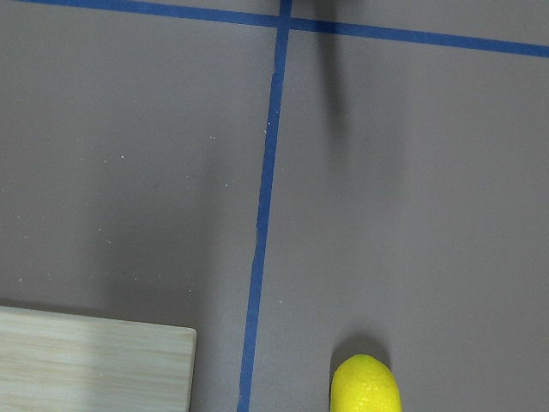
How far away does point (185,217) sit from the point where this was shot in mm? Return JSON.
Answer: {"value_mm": 341}
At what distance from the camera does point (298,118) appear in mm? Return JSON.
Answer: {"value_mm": 342}
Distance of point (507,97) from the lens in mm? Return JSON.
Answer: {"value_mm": 345}
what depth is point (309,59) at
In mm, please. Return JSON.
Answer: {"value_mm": 343}
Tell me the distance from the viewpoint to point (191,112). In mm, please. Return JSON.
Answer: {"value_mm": 341}
